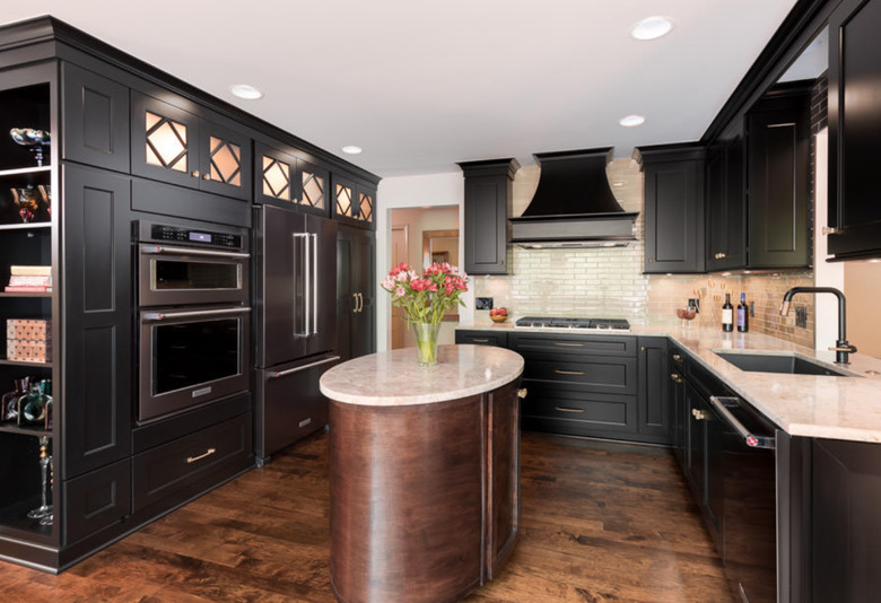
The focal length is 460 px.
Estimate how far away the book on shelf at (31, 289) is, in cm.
228.3
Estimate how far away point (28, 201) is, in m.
2.357
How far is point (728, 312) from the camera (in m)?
3.637
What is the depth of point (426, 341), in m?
2.207
